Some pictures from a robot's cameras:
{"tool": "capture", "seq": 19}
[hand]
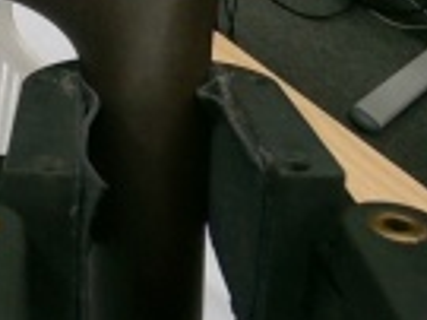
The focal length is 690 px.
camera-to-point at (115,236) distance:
9 centimeters
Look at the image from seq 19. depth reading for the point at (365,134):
145 centimeters
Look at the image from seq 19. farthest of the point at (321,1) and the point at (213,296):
the point at (321,1)
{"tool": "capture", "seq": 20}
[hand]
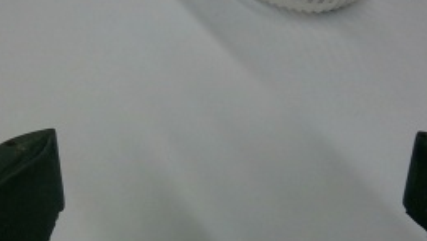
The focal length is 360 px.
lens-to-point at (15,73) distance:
21 centimeters
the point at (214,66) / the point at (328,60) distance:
7 centimeters
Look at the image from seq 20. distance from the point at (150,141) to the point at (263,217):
7 centimeters
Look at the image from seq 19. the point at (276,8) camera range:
165 centimeters
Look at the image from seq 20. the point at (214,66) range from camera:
22 centimeters
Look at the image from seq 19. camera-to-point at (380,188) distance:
43 centimeters
